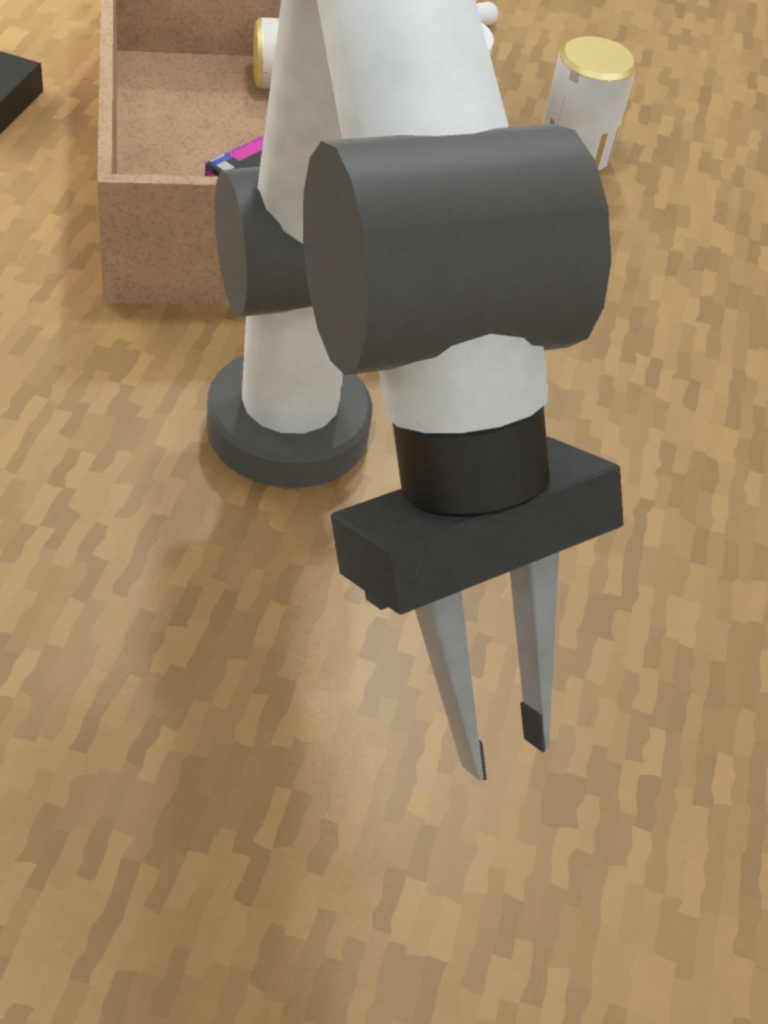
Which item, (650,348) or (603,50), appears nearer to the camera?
(650,348)

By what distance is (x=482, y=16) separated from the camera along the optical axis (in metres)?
1.47

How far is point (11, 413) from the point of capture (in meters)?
1.02

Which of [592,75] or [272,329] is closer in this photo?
[272,329]

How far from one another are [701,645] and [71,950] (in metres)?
0.47

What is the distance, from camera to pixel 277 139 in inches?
31.26

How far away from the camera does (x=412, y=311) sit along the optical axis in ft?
1.73

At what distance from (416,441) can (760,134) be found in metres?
0.98

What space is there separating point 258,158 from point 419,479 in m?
0.66

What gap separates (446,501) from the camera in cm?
58.3

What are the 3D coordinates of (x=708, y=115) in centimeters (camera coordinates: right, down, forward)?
(34.5, -42.1, 141.9)

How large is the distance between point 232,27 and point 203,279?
15.43 inches

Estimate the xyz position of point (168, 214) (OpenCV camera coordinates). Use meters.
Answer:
(-0.170, -0.234, 1.051)

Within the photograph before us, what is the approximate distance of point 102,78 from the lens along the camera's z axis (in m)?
1.11

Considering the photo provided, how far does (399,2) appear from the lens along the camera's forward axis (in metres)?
0.59

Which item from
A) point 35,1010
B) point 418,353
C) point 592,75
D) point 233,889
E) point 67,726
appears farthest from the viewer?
point 592,75

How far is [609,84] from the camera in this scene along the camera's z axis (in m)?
1.24
